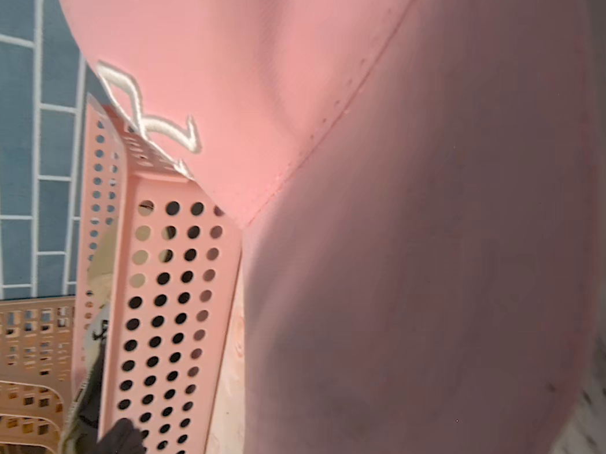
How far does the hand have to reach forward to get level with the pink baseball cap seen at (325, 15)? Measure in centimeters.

About 4.7cm.

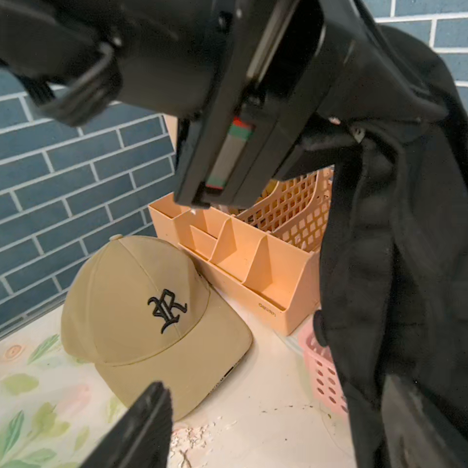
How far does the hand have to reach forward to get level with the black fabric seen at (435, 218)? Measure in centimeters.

About 3.5cm.

